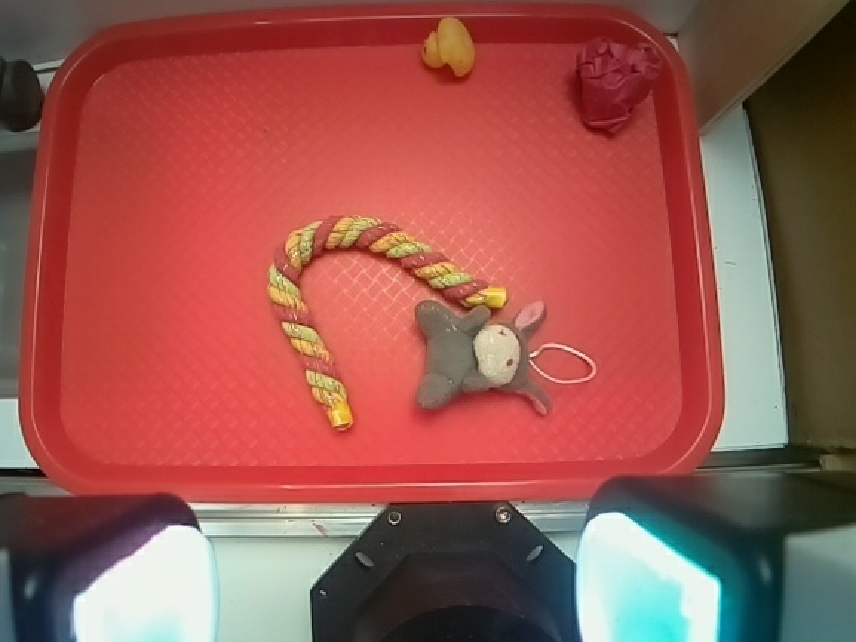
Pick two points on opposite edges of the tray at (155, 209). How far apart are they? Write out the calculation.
Physical size ≈ 40.7 cm
Opposite edges: (29, 257), (708, 251)
Size in pixels = √((708 - 29)² + (257 - 251)²) = 679 px
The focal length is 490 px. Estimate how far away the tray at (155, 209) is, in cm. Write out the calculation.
Depth = focal length × physical size / size in pixels = 490 × 40.7 / 679 = 29.4 cm
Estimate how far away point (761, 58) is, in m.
0.237
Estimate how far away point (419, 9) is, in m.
0.304
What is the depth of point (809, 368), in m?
0.273
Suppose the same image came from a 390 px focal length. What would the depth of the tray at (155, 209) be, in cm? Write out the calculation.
Depth = focal length × physical size / size in pixels = 390 × 40.7 / 679 = 23.4 cm
